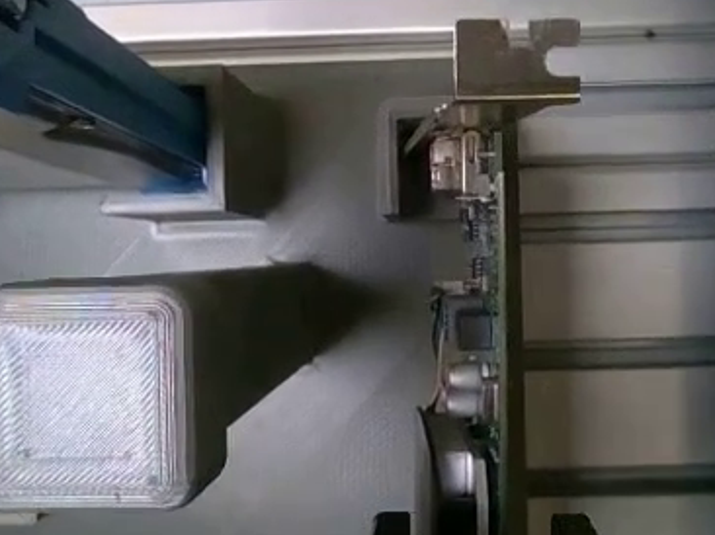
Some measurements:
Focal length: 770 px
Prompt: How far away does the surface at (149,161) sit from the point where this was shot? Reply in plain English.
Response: 18.7 centimeters, roughly.

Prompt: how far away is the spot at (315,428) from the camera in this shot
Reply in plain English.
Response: The spot at (315,428) sits about 23.7 centimeters away.

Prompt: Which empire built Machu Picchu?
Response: The Inca Empire built Machu Picchu.

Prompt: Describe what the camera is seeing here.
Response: A circuit card with a metal end plate stands edge-on over a grey surface, with a ridged clear block at lower left, a blue object in a grey holder at upper left and pale slats on the right.

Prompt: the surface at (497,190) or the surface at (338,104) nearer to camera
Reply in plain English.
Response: the surface at (497,190)

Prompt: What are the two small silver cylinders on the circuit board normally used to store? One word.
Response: Charge

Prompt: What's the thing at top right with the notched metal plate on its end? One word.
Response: Bracket

